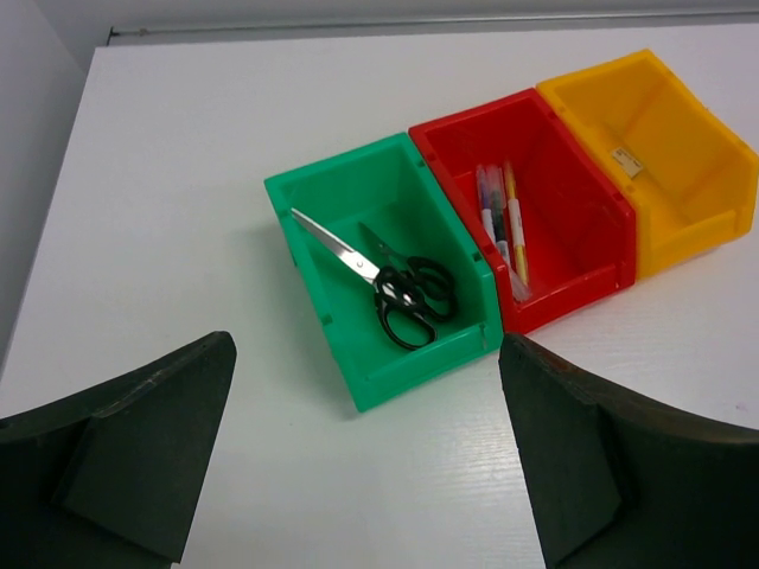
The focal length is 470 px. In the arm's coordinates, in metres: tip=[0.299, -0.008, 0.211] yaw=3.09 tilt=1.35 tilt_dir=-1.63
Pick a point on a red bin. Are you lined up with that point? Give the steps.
Red bin: at (575, 227)
Spot straight below the gripper: (375, 440)
Offset right in the image ≈ 0.162 m
Offset up in the image ≈ 0.161 m
Image right, in the arm's axes = (cos(yaw), sin(yaw)) = (cos(3.09), sin(3.09)) = (-0.999, 0.052)
Image up, in the arm's axes = (-sin(yaw), cos(yaw)) = (-0.052, -0.999)
Move = offset right × image right + offset up × image up = 0.162 × (-0.999, 0.052) + 0.161 × (-0.052, -0.999) = (-0.170, -0.152) m
Goal = tip + move = (0.299, -0.008) + (-0.170, -0.152) = (0.129, -0.160) m
Length of the move = √((-0.170)² + (-0.152)²) = 0.228 m
Lined up (within 0.02 m)? 0.228 ≥ 0.02, so no
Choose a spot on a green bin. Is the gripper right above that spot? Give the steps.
Green bin: at (427, 362)
Spot straight below the gripper: (375, 440)
Offset right in the image ≈ 0.036 m
Offset up in the image ≈ 0.046 m
Image right, in the arm's axes = (cos(yaw), sin(yaw)) = (cos(3.09), sin(3.09)) = (-0.999, 0.052)
Image up, in the arm's axes = (-sin(yaw), cos(yaw)) = (-0.052, -0.999)
Move = offset right × image right + offset up × image up = 0.036 × (-0.999, 0.052) + 0.046 × (-0.052, -0.999) = (-0.038, -0.044) m
Goal = tip + move = (0.299, -0.008) + (-0.038, -0.044) = (0.261, -0.052) m
Length of the move = √((-0.038)² + (-0.044)²) = 0.058 m
Lined up (within 0.02 m)? 0.058 ≥ 0.02, so no
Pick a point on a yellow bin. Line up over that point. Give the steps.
Yellow bin: at (676, 142)
Spot straight below the gripper: (375, 440)
Offset right in the image ≈ 0.258 m
Offset up in the image ≈ 0.236 m
Image right, in the arm's axes = (cos(yaw), sin(yaw)) = (cos(3.09), sin(3.09)) = (-0.999, 0.052)
Image up, in the arm's axes = (-sin(yaw), cos(yaw)) = (-0.052, -0.999)
Move = offset right × image right + offset up × image up = 0.258 × (-0.999, 0.052) + 0.236 × (-0.052, -0.999) = (-0.270, -0.222) m
Goal = tip + move = (0.299, -0.008) + (-0.270, -0.222) = (0.029, -0.230) m
Length of the move = √((-0.270)² + (-0.222)²) = 0.350 m
Lined up before moving (within 0.02 m)? 0.350 ≥ 0.02, so no
